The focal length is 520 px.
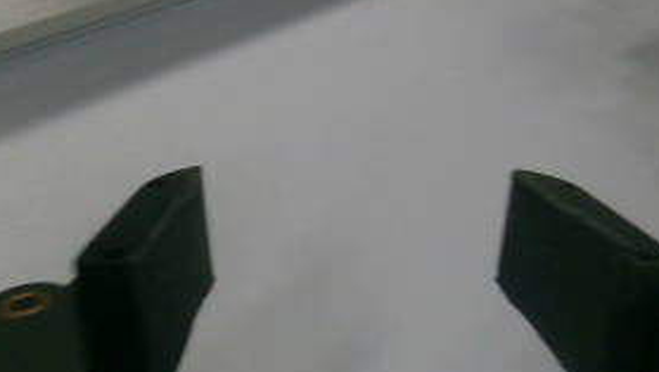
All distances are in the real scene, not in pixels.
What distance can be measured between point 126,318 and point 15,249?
132 mm

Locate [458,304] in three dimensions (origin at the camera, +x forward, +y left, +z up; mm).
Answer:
(196, -49, -46)

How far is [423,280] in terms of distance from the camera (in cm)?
19.9

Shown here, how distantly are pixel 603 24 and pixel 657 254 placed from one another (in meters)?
0.33

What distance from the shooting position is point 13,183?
0.641 ft

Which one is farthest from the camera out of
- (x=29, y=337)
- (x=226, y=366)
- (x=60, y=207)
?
(x=60, y=207)

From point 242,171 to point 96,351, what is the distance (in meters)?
0.15

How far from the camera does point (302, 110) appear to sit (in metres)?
0.25

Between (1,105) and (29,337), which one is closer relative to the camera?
(29,337)

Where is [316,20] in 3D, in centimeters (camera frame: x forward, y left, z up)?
(29.8, 0.8, 9.4)

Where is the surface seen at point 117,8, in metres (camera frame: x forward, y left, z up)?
(0.256, 0.104, 0.087)

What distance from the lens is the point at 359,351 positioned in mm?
176

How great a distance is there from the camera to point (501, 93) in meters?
0.28

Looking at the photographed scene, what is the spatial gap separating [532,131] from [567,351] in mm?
201

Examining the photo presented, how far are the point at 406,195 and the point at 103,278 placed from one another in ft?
0.55

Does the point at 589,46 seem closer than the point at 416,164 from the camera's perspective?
No

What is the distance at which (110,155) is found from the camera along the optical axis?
0.21 m

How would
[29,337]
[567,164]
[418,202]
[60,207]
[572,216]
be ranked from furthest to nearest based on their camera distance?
1. [567,164]
2. [418,202]
3. [60,207]
4. [572,216]
5. [29,337]

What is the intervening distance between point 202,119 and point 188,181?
0.14m

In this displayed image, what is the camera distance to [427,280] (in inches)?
7.87

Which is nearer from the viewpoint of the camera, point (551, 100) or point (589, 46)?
point (551, 100)

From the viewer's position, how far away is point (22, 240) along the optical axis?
181mm

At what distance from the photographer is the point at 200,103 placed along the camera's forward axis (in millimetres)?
241
